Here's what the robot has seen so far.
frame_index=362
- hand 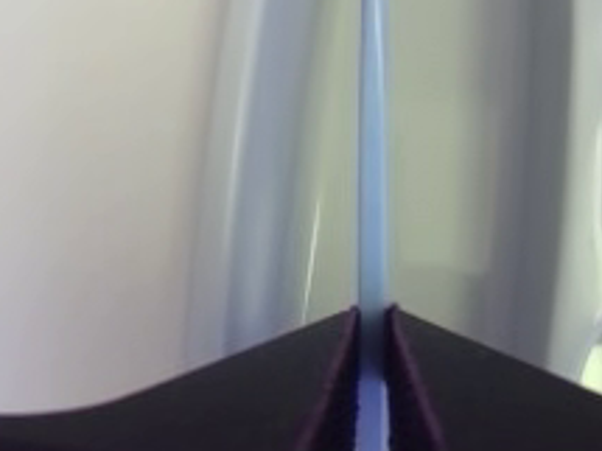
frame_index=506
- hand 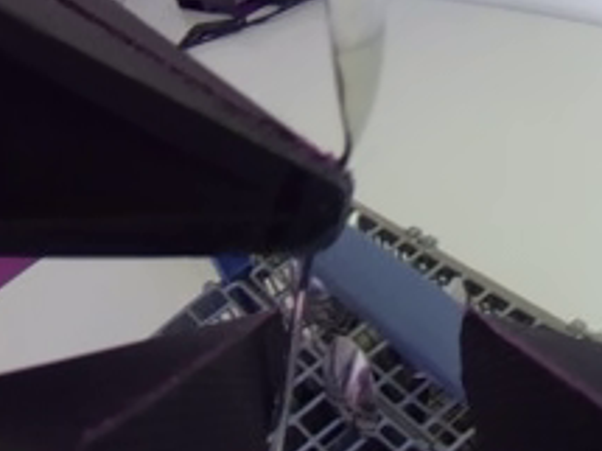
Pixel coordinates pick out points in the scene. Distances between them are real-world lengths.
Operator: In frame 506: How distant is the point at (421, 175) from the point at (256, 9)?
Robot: Roughly 22.9 inches.
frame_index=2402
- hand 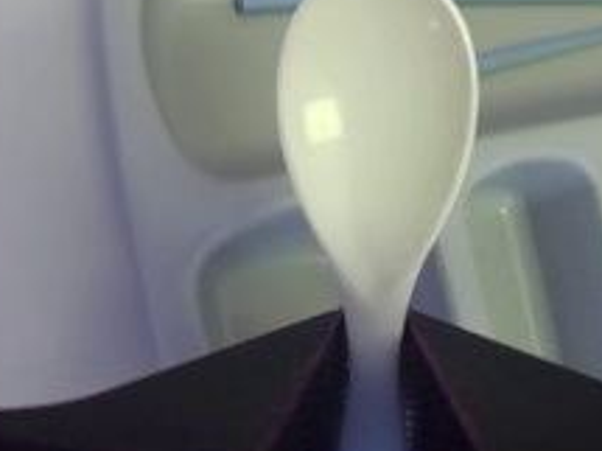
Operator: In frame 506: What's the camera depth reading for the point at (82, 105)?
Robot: Roughly 3.2 inches.
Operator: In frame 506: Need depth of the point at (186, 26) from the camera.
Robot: Roughly 41.9 inches.
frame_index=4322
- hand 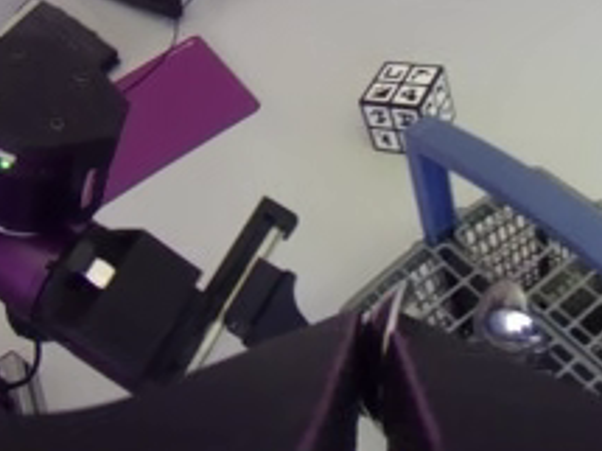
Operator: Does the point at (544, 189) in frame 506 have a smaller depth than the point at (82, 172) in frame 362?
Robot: No.
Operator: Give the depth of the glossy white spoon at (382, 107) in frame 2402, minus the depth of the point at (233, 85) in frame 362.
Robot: -1.8 inches.
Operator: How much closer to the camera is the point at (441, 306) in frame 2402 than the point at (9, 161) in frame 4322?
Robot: 2.0 inches.
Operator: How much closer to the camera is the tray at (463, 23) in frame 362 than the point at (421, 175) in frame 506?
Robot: 13.8 inches.
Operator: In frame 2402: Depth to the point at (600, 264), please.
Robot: Roughly 6.3 inches.
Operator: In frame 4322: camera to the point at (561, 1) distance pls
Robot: Roughly 25.8 inches.
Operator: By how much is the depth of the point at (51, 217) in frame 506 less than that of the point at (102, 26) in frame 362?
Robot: 4.9 inches.
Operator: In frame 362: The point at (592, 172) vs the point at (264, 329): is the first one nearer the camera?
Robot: Yes.
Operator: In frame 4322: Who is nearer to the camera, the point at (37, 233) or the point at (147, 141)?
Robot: The point at (37, 233).
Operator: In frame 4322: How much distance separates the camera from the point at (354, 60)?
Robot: Roughly 27.8 inches.
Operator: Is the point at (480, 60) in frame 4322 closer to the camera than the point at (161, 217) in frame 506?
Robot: No.
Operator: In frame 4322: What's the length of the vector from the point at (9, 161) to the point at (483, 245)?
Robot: Roughly 9.6 inches.
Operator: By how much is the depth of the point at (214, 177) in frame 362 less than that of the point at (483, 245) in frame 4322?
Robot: 7.5 inches.
